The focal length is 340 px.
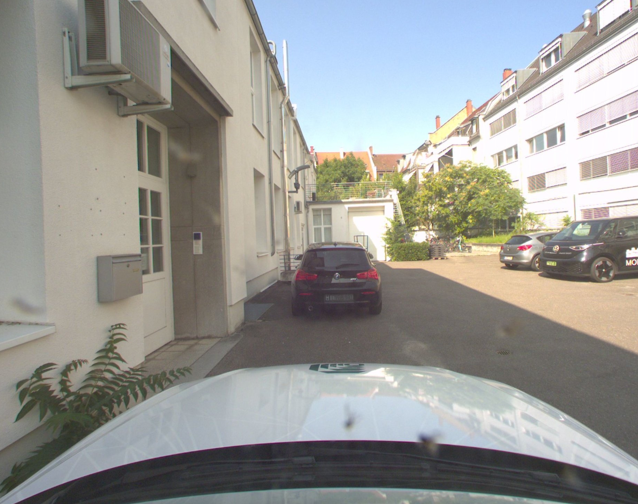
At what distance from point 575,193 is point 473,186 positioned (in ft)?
21.8

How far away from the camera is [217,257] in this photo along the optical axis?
5.29 meters

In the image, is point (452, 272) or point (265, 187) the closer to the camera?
point (265, 187)

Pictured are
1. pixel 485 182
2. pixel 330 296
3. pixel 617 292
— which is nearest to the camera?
pixel 330 296

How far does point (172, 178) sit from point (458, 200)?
26.0 m

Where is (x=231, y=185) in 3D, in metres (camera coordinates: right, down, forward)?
(-1.43, -1.08, 5.54)

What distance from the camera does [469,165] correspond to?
1113 inches

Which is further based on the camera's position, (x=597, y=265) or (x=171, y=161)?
(x=597, y=265)

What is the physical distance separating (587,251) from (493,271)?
12.1 feet

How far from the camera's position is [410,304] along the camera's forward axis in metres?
7.34

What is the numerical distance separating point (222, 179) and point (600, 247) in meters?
10.4

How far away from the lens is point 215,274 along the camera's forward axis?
5280 mm

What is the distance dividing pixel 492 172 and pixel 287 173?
20363 millimetres

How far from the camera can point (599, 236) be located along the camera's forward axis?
945cm

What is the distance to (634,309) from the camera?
20.4ft

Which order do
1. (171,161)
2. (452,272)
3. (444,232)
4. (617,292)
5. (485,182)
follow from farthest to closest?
(444,232) → (485,182) → (452,272) → (617,292) → (171,161)

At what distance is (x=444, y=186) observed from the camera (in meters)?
27.8

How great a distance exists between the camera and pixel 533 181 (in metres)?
27.0

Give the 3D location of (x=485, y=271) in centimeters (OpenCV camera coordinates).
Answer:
(653, 74, 1300)

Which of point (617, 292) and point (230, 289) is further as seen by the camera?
point (617, 292)

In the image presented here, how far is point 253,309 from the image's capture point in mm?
7357

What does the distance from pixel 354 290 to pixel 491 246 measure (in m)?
20.5

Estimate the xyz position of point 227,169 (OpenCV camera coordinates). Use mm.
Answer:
(-1457, -1311, 5389)
